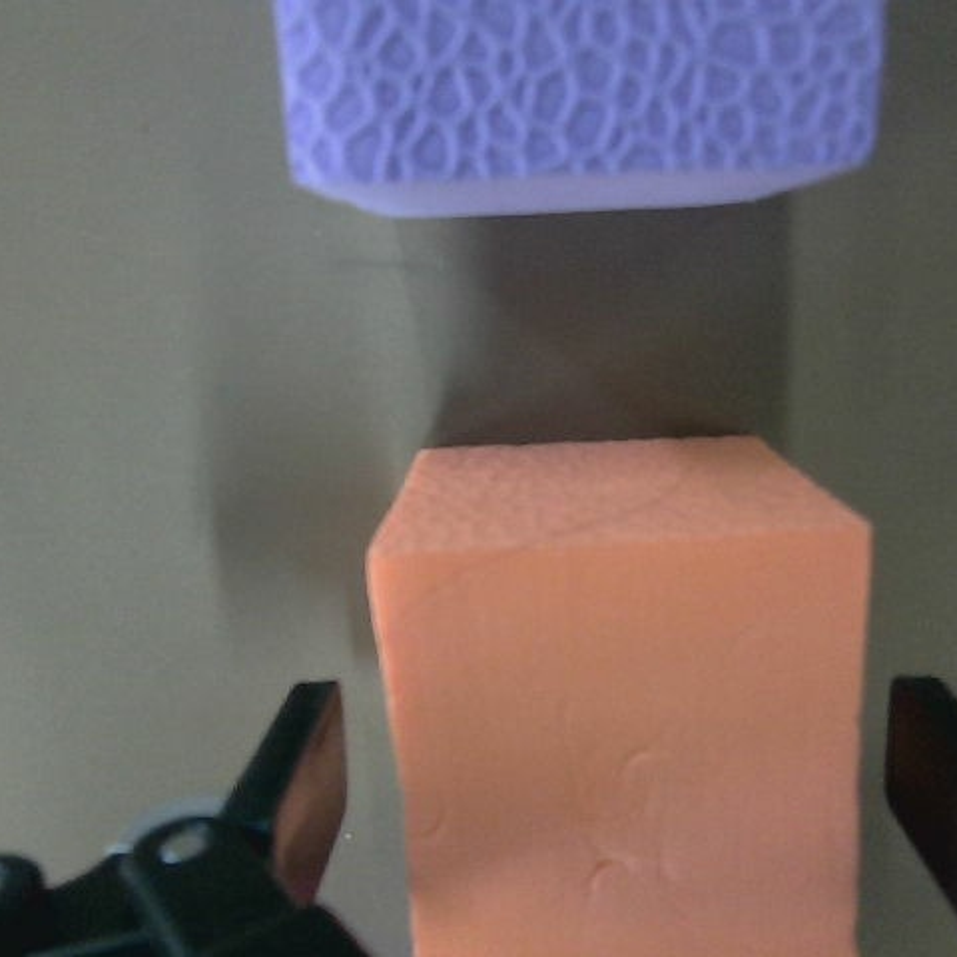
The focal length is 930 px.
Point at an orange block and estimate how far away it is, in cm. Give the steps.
Position in the image: (619, 623)
Endpoints: (389, 697), (860, 697)
Span in pixels = 860 − 389 = 471 px
True span ≈ 5.5 cm
Distance from the camera = focal length × true span / span in pixels = 930 × 5.5 / 471 = 10.9 cm
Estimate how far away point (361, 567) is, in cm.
16.8
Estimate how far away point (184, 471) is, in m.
0.163
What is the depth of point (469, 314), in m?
0.158
